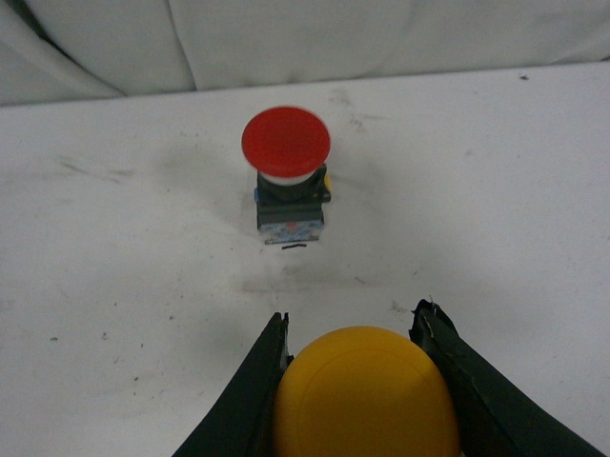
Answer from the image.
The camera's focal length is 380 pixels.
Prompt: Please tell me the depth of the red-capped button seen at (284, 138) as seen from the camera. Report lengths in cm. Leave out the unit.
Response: 16.6

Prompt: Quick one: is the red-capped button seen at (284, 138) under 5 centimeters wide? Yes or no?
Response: Yes

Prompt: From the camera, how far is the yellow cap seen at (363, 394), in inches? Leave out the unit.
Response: 2.9

